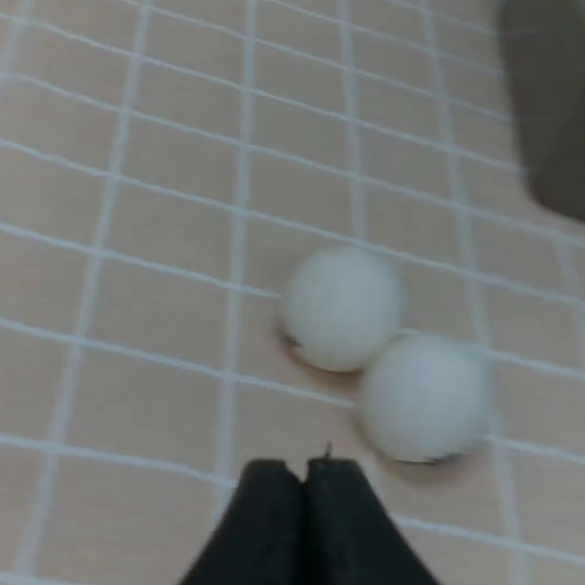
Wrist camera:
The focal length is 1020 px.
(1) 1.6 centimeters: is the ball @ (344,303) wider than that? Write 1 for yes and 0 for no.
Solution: 1
